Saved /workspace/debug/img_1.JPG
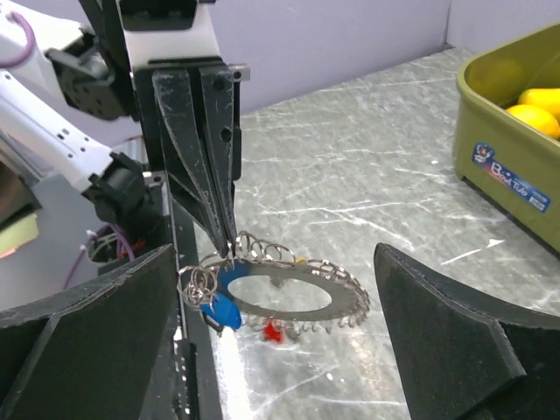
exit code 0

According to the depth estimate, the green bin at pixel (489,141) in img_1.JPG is 44.9 centimeters from the camera.
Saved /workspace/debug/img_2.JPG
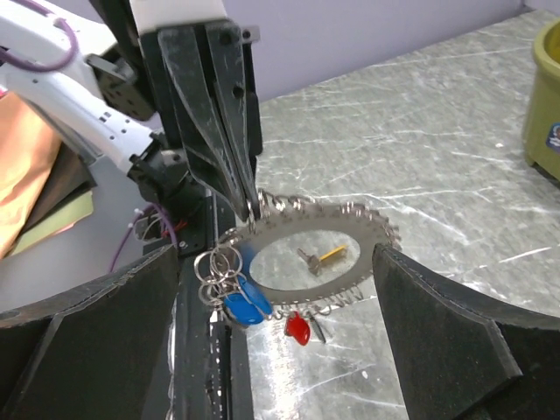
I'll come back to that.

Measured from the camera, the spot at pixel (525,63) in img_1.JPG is 52.7 centimeters away.
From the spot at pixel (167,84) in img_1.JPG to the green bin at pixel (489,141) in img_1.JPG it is 41.6 centimeters.
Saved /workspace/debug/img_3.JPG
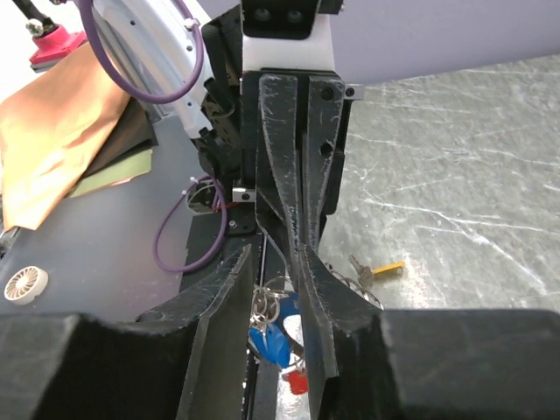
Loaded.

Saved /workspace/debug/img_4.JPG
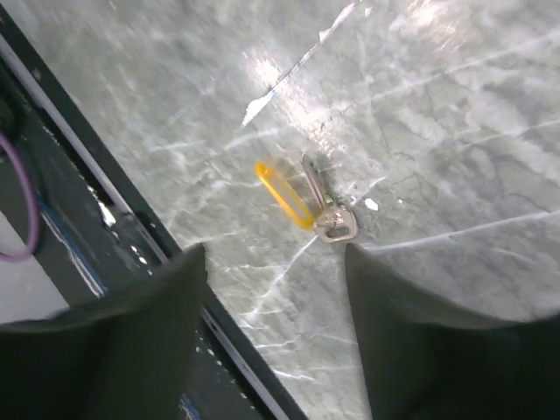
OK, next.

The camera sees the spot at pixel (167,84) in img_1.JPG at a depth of 21.0 centimeters.
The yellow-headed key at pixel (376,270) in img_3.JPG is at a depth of 44.0 centimeters.
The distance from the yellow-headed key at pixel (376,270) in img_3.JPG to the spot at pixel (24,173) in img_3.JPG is 70.1 centimeters.
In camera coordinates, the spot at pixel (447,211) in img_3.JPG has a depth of 48.6 centimeters.
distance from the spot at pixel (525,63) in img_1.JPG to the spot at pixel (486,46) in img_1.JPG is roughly 27.9 centimeters
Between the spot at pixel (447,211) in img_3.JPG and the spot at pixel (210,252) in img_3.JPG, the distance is 34.9 centimeters.
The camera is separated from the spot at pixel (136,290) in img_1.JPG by 10.9 centimeters.
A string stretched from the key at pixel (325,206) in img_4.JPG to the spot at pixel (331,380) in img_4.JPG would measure 11.9 centimeters.
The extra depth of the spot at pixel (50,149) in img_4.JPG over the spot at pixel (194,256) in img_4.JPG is 15.7 centimeters.
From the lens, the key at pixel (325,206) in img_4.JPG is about 20.0 centimeters away.
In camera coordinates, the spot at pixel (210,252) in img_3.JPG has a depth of 51.4 centimeters.
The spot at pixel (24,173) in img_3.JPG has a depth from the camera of 68.2 centimeters.
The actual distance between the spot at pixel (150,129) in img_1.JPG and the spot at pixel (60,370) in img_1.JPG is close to 19.2 centimeters.
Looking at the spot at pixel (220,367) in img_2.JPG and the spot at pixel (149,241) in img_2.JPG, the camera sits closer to the spot at pixel (220,367) in img_2.JPG.
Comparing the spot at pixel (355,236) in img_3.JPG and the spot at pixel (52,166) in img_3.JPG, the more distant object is the spot at pixel (52,166) in img_3.JPG.
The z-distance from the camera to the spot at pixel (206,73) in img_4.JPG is 21.2 centimeters.
